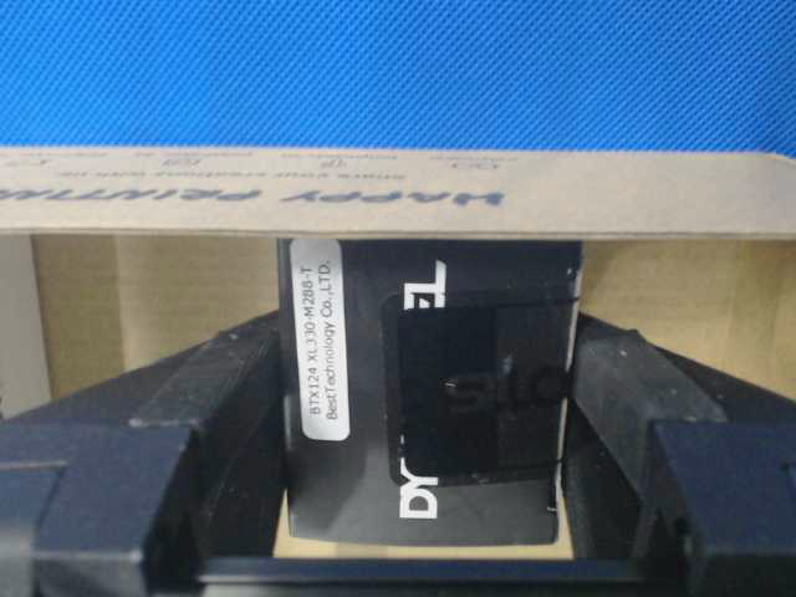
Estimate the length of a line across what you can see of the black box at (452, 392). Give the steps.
True span ~ 4.5 cm
Edges: (286, 390), (565, 394)
Span in the image = sqrt((565 - 286)**2 + (394 - 390)**2) = 279 px
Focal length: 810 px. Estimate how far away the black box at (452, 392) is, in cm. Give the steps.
Distance = focal length * true span / span in the image = 810 * 4.5 / 279 = 13.1 cm
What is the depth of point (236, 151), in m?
0.168
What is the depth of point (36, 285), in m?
0.183
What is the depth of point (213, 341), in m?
0.126
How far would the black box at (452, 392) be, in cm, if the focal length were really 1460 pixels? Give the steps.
Distance = focal length * true span / span in the image = 1460 * 4.5 / 279 = 23.5 cm
